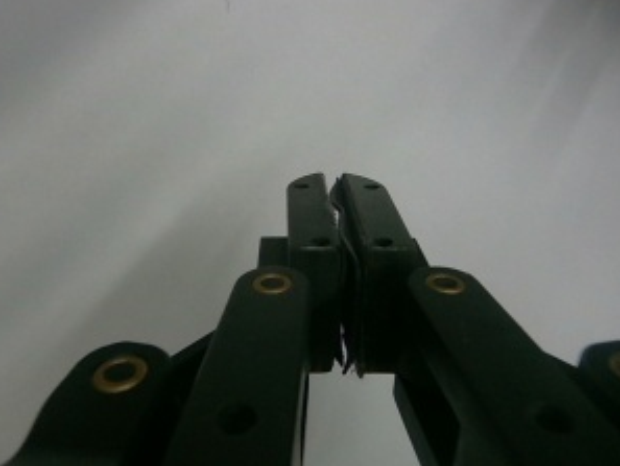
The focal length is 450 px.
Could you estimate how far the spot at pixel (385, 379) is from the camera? 5.7 inches.
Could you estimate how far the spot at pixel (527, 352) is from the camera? 2.4 inches.
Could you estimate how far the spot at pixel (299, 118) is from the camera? 6.3 inches.
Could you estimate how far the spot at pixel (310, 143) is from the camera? 6.3 inches.
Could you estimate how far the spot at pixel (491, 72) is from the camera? 7.8 inches.
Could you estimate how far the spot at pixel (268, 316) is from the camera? 2.8 inches.
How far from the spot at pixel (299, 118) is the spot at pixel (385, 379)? 3.7 inches.
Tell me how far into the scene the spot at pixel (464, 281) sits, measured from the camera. 3.1 inches.
